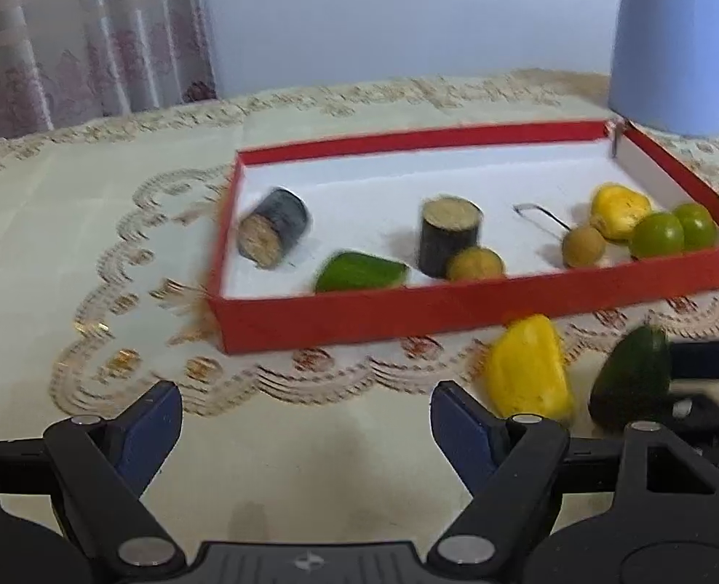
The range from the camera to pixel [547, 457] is 0.087m.
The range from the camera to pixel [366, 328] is 0.258m.
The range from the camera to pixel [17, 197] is 0.435m.
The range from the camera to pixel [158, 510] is 0.188m.
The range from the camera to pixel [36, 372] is 0.250m.
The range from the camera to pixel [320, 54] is 1.218m.
